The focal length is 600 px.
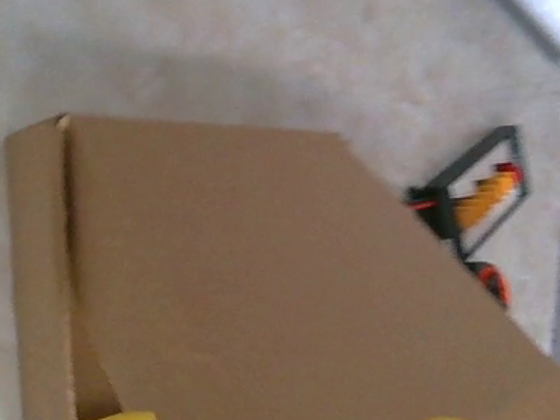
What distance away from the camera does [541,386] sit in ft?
0.689

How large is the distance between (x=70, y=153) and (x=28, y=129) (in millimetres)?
30

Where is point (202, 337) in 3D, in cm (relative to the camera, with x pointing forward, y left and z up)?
(16.0, 2.1, -3.4)

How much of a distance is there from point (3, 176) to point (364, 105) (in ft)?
0.782

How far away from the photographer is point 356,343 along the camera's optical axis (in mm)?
181

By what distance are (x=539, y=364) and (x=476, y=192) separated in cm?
26.9

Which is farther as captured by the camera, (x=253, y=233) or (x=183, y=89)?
(x=183, y=89)

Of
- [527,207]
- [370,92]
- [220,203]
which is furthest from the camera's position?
[527,207]

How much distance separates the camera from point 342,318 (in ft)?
0.623

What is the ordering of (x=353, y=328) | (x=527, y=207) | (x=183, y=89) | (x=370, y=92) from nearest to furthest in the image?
(x=353, y=328) < (x=183, y=89) < (x=370, y=92) < (x=527, y=207)

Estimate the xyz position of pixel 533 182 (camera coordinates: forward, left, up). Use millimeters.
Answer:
(589, -252, 28)

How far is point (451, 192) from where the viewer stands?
0.449 meters

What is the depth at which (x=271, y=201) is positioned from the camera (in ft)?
0.748

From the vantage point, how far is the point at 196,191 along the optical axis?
0.210m

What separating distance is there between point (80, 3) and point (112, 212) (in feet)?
0.399

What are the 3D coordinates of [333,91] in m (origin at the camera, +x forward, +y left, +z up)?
(0.379, -0.034, 0.075)

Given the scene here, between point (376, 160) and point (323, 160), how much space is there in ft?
0.465

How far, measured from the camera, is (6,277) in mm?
239

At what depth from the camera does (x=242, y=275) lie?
186mm

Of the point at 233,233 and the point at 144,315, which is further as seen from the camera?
the point at 233,233

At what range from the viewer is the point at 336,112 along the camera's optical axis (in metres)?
0.380

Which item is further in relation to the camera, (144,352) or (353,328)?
(353,328)

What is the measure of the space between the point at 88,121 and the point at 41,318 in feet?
0.243
